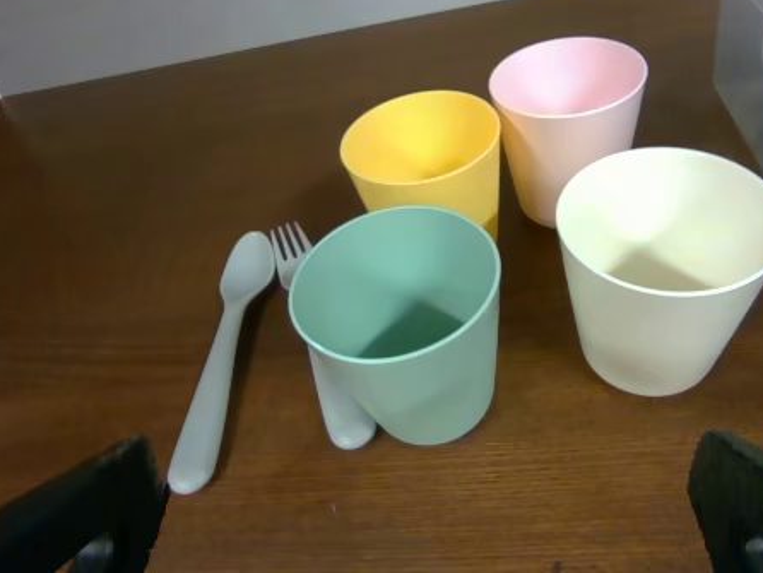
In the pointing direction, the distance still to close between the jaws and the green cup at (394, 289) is 15 cm.
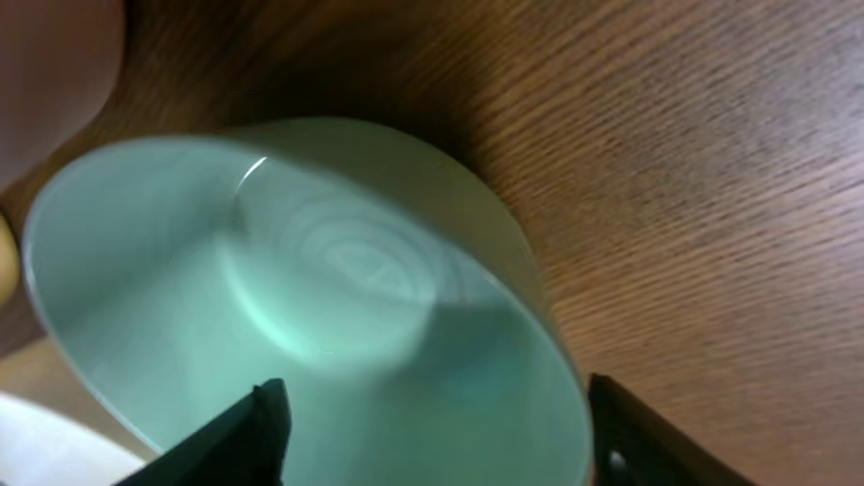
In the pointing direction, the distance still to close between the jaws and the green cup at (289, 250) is 4 cm.
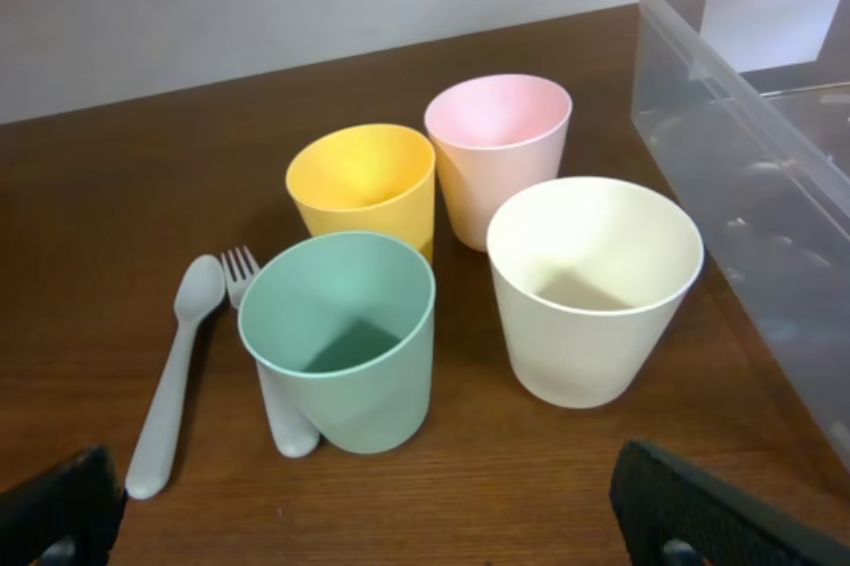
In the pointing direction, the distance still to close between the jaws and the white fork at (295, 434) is 12 cm.
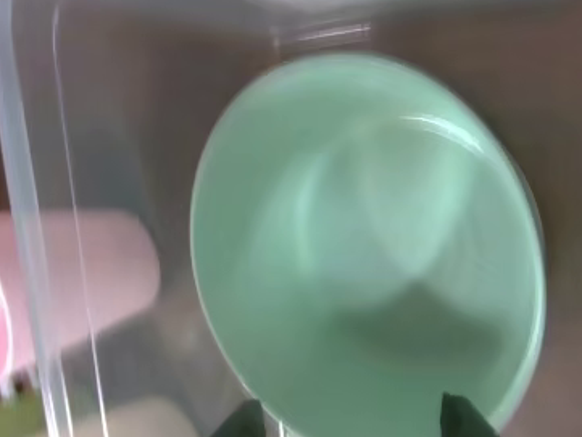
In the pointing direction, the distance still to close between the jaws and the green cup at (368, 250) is 10 cm.
